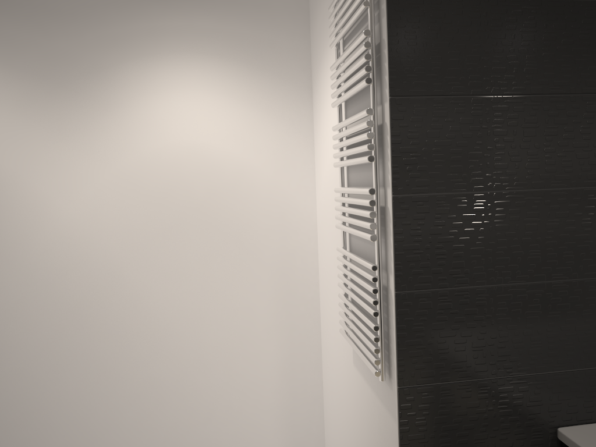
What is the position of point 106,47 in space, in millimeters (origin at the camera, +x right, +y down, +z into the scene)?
(-919, -763, 2473)

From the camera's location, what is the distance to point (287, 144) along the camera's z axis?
2.62 meters

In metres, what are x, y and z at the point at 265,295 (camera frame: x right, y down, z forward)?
(-0.17, 0.45, 2.64)

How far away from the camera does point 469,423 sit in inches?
60.6

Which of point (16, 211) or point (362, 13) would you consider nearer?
point (362, 13)

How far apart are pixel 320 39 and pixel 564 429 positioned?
1802 millimetres

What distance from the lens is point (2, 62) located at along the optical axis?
2.41 m

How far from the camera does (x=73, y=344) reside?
2508 millimetres

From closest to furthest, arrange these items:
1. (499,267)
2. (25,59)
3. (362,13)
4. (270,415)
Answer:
(499,267), (362,13), (25,59), (270,415)

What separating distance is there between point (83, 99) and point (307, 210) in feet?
3.98

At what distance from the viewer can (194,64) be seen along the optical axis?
8.32 feet

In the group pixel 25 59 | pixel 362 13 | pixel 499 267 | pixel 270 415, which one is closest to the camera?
pixel 499 267

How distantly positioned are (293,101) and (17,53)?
132 cm

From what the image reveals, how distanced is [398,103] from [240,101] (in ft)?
4.17

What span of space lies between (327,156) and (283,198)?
41cm

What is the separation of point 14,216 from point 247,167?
3.69 ft

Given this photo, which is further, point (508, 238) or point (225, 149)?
point (225, 149)

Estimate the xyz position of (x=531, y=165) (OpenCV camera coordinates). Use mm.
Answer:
(695, -122, 1534)

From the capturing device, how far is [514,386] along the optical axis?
1555mm

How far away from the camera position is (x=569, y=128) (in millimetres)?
1547

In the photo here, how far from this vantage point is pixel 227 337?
2616 millimetres

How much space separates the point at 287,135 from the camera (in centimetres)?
262
